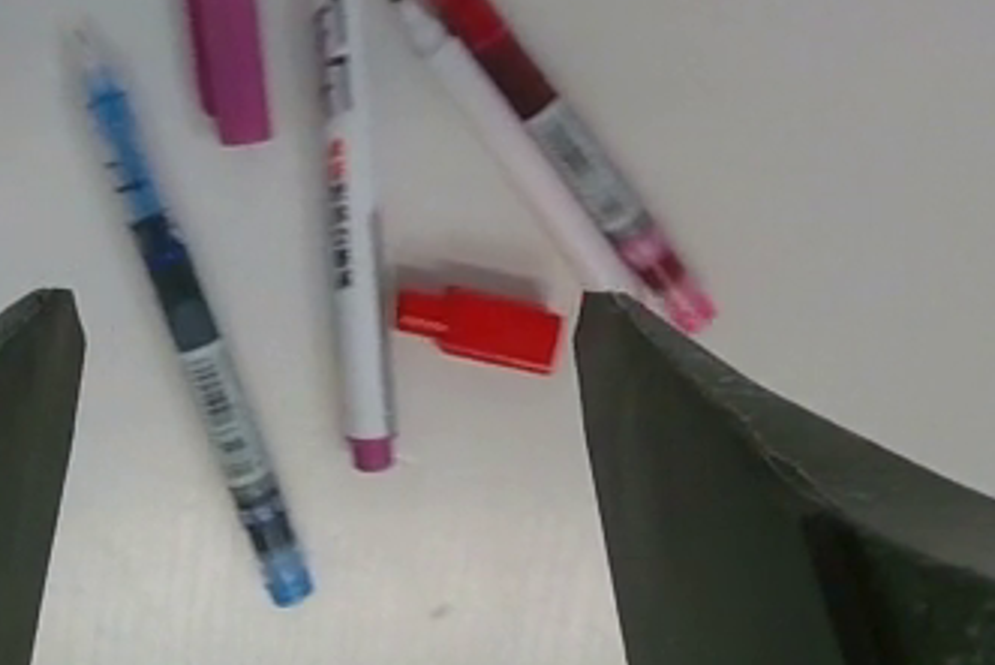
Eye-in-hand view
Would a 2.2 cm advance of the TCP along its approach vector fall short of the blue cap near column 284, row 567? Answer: No.
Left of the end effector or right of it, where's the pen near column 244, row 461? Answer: Left.
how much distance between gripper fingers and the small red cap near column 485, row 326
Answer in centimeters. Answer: About 9.4 cm.
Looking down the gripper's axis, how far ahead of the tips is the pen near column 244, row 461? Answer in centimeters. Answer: About 2.5 cm.
